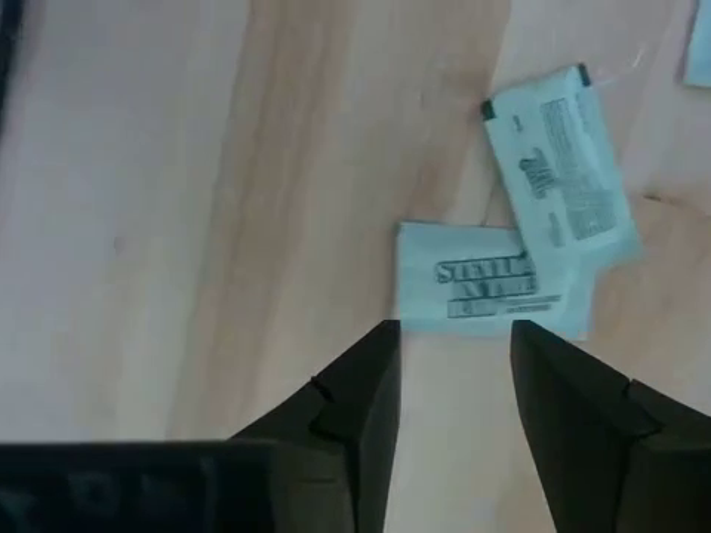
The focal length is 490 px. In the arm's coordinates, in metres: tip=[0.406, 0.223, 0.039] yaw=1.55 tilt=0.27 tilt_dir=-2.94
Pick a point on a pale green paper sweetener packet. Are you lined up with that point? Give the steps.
Pale green paper sweetener packet: pixel (544, 119)
Where the gripper would land: (460, 310)
Offset right in the picture ≈ 0.025 m
Offset up in the picture ≈ 0.061 m
Picture right, in the arm's axes = (cos(yaw), sin(yaw)) = (cos(1.55), sin(1.55)) = (0.021, 1.000)
Picture up, in the arm's axes = (-sin(yaw), cos(yaw)) = (-1.000, 0.021)
Move = offset right × picture right + offset up × picture up = 0.025 × (0.021, 1.000) + 0.061 × (-1.000, 0.021) = (-0.060, 0.026) m
Target = tip + move = (0.406, 0.223) + (-0.060, 0.026) = (0.346, 0.249) m
Distance to move = √((-0.060)² + 0.026²) = 0.065 m
Lined up (within 0.02 m)? 0.065 ≥ 0.02, so no
